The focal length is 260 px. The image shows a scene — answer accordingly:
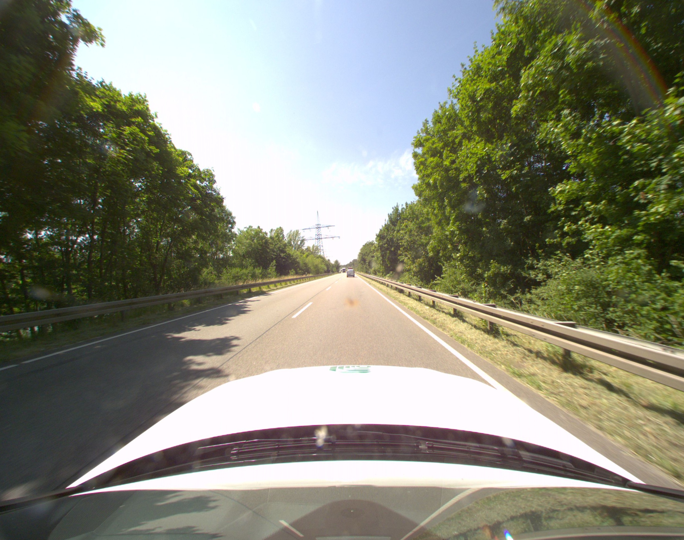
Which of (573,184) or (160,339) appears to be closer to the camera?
(160,339)

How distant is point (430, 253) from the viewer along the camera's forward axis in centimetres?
2042

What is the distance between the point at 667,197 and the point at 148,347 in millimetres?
10804

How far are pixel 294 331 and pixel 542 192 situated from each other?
10445 mm

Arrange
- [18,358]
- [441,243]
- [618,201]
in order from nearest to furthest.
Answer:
[18,358], [618,201], [441,243]

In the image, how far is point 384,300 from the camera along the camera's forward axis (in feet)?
41.5

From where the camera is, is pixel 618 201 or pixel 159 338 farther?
pixel 618 201

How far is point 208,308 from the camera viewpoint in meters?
10.8

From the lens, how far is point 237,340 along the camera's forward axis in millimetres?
5704

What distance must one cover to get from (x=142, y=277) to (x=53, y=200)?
7.83m

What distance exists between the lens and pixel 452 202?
11504 mm

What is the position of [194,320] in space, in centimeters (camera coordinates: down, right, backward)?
(165, -492, -828)

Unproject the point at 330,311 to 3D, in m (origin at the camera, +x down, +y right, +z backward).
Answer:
(1.58, -0.62, -9.56)

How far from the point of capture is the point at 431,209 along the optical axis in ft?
58.1

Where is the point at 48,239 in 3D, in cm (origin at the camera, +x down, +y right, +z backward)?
(-90, -925, -792)

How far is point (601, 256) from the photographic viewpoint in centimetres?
622

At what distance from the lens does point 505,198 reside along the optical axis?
10765 mm

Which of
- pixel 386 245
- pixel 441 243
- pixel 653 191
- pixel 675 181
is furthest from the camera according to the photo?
pixel 386 245

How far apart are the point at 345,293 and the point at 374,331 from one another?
1029cm

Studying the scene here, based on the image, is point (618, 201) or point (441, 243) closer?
point (618, 201)

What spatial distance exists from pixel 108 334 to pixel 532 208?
1483 cm

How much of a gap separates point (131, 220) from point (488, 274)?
16.1m

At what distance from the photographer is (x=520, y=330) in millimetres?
4187
